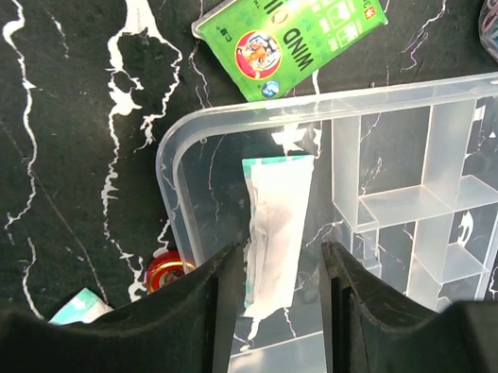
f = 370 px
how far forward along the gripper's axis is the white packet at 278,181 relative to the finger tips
2.5 centimetres

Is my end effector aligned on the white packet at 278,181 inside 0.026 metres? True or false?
True

